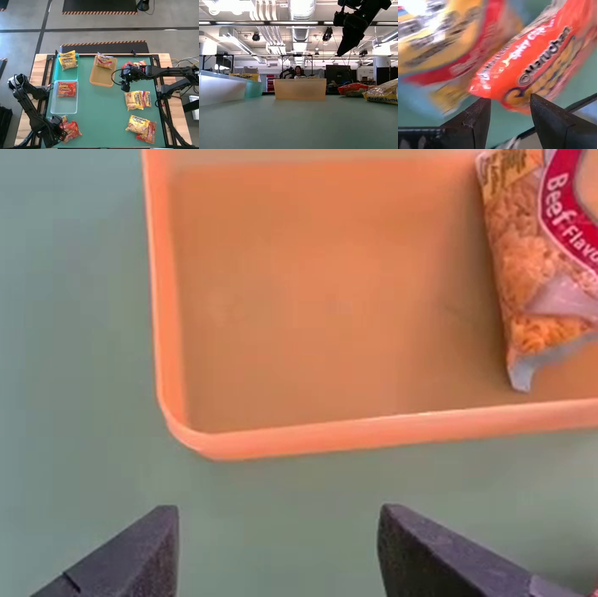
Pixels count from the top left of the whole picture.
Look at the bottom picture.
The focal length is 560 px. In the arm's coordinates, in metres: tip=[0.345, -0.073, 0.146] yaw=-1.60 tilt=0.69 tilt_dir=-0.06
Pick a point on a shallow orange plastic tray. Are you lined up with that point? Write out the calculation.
Shallow orange plastic tray: pixel (346, 430)
Spot straight below the gripper: (256, 592)
Offset right in the image ≈ 0.031 m
Offset up in the image ≈ 0.054 m
Image right, in the arm's axes = (cos(yaw), sin(yaw)) = (cos(-1.60), sin(-1.60)) = (-0.029, -1.000)
Image up, in the arm's axes = (-sin(yaw), cos(yaw)) = (1.000, -0.029)
Move = offset right × image right + offset up × image up = 0.031 × (-0.029, -1.000) + 0.054 × (1.000, -0.029) = (0.053, -0.033) m
New position = tip + move = (0.345, -0.073) + (0.053, -0.033) = (0.398, -0.106) m
Distance to move = √(0.053² + (-0.033)²) = 0.062 m
Lined up (within 0.02 m)? 0.062 ≥ 0.02, so no
